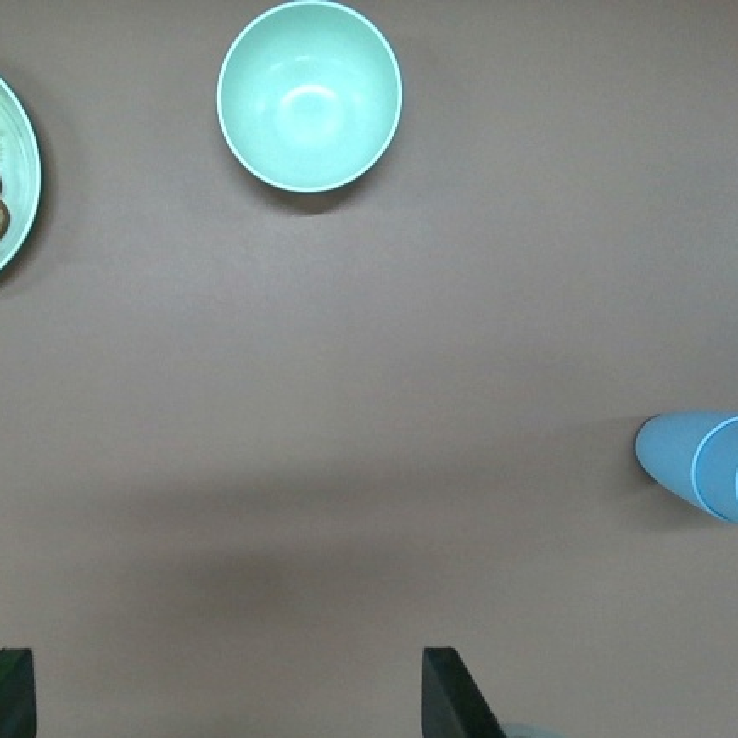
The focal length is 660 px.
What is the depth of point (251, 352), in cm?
55.0
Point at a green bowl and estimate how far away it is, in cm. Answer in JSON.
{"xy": [309, 83], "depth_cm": 51.4}
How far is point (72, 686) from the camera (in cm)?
58.9
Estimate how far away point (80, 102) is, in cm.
52.7
